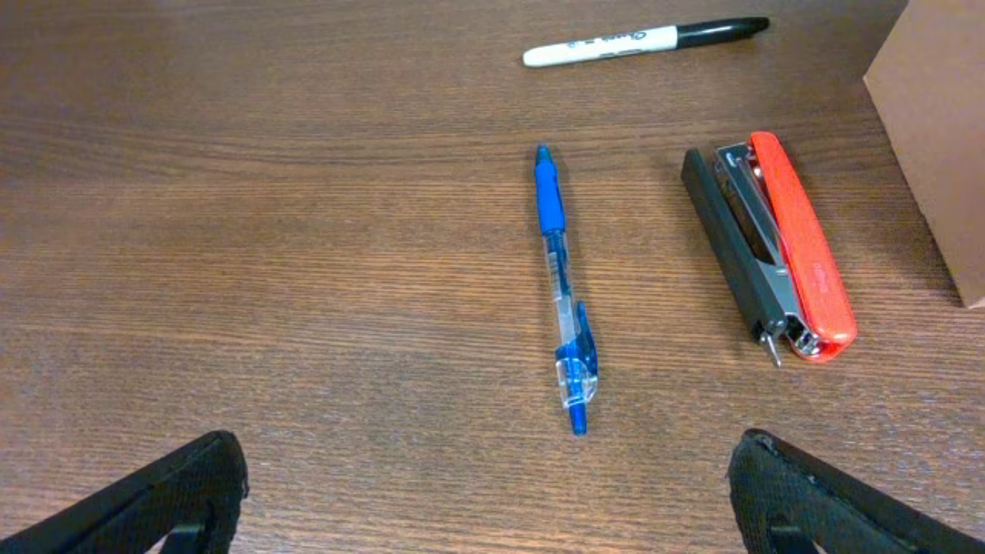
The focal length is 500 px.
Sorting detections by x descending, would the stapler come after or before an object sitting exactly at the image centre? Answer: before
If the arm jogs its gripper a bit to the right in the camera image, does that move it away from or toward the stapler? Answer: toward
